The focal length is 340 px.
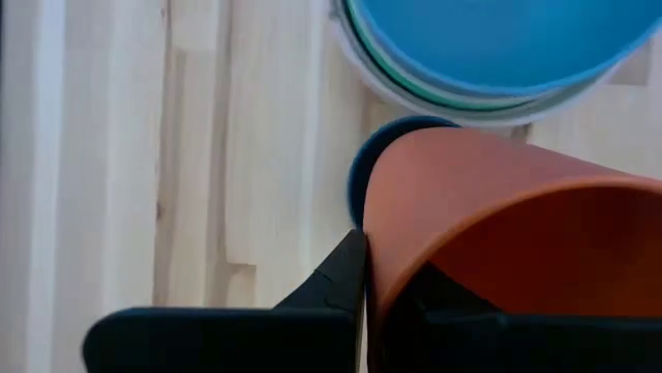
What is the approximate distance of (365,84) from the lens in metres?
0.27

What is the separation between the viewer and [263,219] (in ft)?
0.90

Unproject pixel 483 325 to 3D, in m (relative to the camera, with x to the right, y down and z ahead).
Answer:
(0.018, 0.016, 0.040)

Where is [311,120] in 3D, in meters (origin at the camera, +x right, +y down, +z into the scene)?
(-0.018, -0.056, 0.273)

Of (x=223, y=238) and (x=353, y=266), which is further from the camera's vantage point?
(x=223, y=238)

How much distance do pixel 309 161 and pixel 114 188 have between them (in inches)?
6.56

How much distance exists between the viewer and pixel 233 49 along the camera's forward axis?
0.900 ft

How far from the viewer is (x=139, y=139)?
27.8 centimetres

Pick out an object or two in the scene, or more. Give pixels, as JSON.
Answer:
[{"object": "navy bowl", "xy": [361, 165]}]

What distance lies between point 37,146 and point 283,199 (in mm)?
214

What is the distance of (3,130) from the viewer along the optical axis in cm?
28.0

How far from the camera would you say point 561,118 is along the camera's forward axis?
0.880ft

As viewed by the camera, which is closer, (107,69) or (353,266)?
(353,266)

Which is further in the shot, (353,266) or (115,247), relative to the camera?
(115,247)

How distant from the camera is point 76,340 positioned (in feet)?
0.93

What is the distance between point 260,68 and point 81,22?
0.515 feet

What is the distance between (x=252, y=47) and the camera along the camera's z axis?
0.27m

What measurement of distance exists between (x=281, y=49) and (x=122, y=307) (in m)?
0.25
